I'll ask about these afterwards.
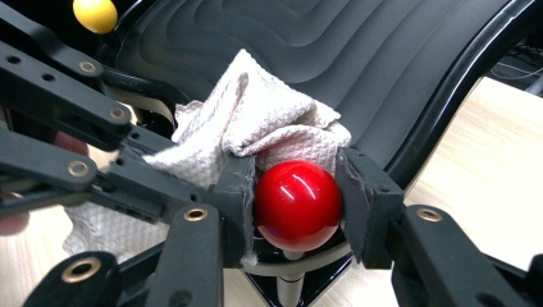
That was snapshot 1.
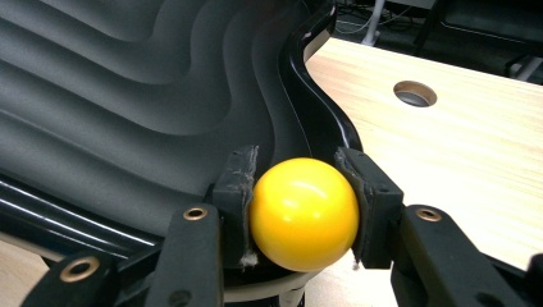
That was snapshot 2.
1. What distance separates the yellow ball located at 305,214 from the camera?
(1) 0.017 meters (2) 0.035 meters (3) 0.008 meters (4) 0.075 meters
(4)
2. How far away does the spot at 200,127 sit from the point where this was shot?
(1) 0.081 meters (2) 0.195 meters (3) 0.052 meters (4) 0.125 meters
(4)
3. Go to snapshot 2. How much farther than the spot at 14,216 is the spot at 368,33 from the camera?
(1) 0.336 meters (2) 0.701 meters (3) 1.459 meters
(3)
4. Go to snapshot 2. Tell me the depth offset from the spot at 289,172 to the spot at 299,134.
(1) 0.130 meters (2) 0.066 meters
(2)
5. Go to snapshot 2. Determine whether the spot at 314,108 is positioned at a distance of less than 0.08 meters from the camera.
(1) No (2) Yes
(1)
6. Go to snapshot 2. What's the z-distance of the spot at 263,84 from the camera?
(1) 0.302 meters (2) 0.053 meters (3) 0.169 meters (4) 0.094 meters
(3)
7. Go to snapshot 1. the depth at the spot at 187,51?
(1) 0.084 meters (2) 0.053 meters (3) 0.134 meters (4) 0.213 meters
(4)
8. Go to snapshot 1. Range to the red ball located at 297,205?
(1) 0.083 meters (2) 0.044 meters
(1)
